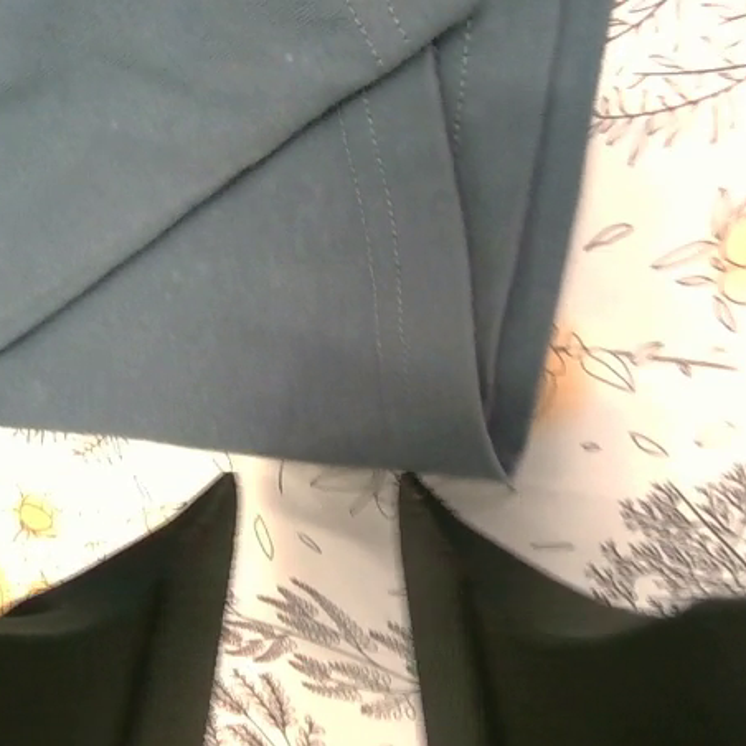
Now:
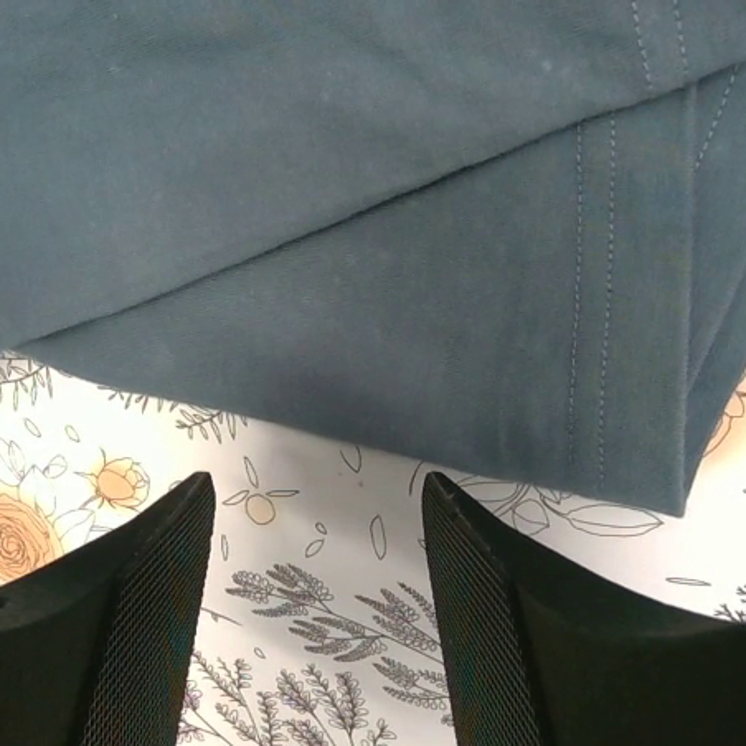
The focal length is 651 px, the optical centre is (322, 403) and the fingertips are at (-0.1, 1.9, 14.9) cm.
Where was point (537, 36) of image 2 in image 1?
[274, 32]
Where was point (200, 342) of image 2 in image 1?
[67, 373]
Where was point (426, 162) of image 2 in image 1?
[209, 170]
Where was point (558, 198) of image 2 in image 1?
[337, 184]
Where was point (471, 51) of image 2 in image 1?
[222, 58]
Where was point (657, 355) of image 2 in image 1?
[447, 326]
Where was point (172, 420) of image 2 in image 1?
[68, 448]
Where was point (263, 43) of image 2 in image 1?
[52, 85]
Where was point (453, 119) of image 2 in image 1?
[223, 125]
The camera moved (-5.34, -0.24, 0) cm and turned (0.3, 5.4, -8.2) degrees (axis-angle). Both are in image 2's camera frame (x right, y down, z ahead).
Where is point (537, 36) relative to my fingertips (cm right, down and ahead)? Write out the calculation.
Same point in image 1: (274, 32)
Lens distortion: small
With the camera's turn undone = (274, 32) rotated by (-0.3, -5.4, 8.2) degrees = (266, 26)
Disparity in x = 266 - 537 = -271 px
Pixels from centre = 266 - 322 = -56 px
Depth = (focal length · move right - pixels from centre · move ahead) / disparity = (651 · (-5.34) - (-56) · 0) / (-271) = (-3476.34 - 0) / (-271) = -3476.34 / (-271) = 12.8 cm
Right of the camera = (x - centre x) · depth / focal length = (537 - 322) · 12.8 / 651 = 4.2 cm
Down from the camera = (y - centre y) · depth / focal length = (36 - 403) · 12.8 / 651 = -7.2 cm
Offset = (right, down, depth) - fingertips = (4.2, -7.2, 12.8) - (-0.1, 1.9, 14.9) = (4.3, -9.1, -2.1) cm
Is that point where the fingertips would close? no
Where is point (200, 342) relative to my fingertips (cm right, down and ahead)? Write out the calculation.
Same point in image 1: (67, 373)
Lens distortion: small
With the camera's turn undone = (67, 373) rotated by (-0.3, -5.4, 8.2) degrees = (1, 333)
Disparity in x = 1 - 200 = -199 px
Pixels from centre = 1 - 322 = -321 px
Depth = (focal length · move right - pixels from centre · move ahead) / disparity = (651 · (-5.34) - (-321) · 0) / (-199) = (-3476.34 - 0) / (-199) = -3476.34 / (-199) = 17.5 cm
Right of the camera = (x - centre x) · depth / focal length = (200 - 322) · 17.5 / 651 = -3.3 cm
Down from the camera = (y - centre y) · depth / focal length = (342 - 403) · 17.5 / 651 = -1.6 cm
Offset = (right, down, depth) - fingertips = (-3.3, -1.6, 17.5) - (-0.1, 1.9, 14.9) = (-3.2, -3.5, 2.6) cm
Is that point where the fingertips would close? no
